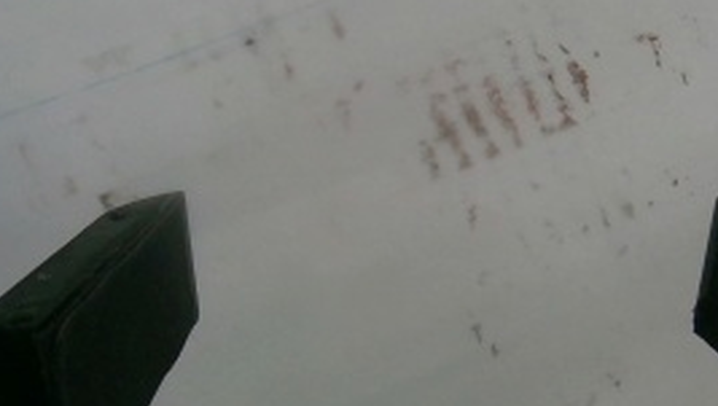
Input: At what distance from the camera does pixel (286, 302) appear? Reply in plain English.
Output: The distance between the lens and pixel (286, 302) is 21.7 cm.
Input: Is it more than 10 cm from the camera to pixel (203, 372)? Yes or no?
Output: Yes
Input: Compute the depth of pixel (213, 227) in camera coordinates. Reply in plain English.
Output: Pixel (213, 227) sits 21.4 cm from the camera.
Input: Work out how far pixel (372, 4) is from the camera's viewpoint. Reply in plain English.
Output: In this image, the depth of pixel (372, 4) is roughly 21.3 cm.
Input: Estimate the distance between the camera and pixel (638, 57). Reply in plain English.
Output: Pixel (638, 57) lies at roughly 22.1 cm from the camera.
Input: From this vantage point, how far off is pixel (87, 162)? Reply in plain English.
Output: Pixel (87, 162) sits 21.0 cm from the camera.
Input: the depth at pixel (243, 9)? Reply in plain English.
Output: The depth at pixel (243, 9) is 21.0 cm.
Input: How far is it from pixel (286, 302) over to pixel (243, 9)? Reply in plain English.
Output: The direct distance between pixel (286, 302) and pixel (243, 9) works out to 10.8 cm.
